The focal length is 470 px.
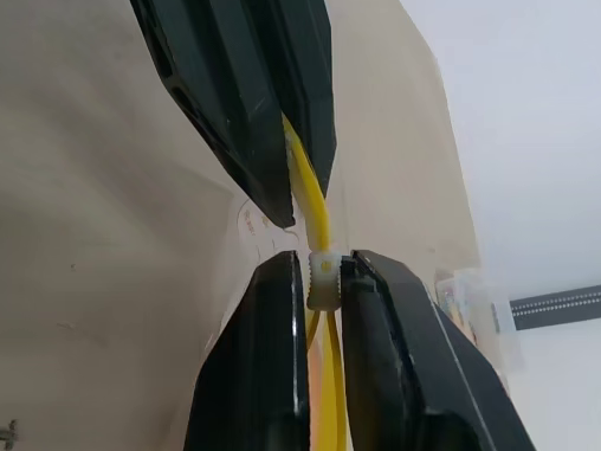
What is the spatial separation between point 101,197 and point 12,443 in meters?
0.084

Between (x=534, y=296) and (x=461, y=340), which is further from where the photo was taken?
(x=534, y=296)

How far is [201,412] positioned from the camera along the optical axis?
0.205 feet

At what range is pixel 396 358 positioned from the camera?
0.211 ft

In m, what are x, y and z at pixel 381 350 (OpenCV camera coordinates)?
(0.011, 0.018, 0.066)

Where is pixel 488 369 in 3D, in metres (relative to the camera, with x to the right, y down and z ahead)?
(0.026, 0.020, 0.065)

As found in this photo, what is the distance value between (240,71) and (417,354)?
61 mm

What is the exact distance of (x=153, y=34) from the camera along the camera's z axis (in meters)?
0.086

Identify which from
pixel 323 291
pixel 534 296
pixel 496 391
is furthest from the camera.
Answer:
pixel 534 296

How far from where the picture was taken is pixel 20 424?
0.414 ft

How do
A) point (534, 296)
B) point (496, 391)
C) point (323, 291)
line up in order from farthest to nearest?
point (534, 296) → point (323, 291) → point (496, 391)

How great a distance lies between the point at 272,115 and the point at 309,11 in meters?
0.023

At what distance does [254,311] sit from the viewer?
0.238ft

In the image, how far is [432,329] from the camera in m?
0.068

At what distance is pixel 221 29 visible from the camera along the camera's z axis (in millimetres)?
86

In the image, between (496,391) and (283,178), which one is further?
(283,178)

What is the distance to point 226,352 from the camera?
0.068 meters

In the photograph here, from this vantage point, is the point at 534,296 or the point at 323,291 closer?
the point at 323,291

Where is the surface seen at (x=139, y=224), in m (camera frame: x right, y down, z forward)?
(-0.063, 0.000, 0.180)

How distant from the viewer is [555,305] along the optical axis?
2.625 ft

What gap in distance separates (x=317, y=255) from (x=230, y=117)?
0.033 metres
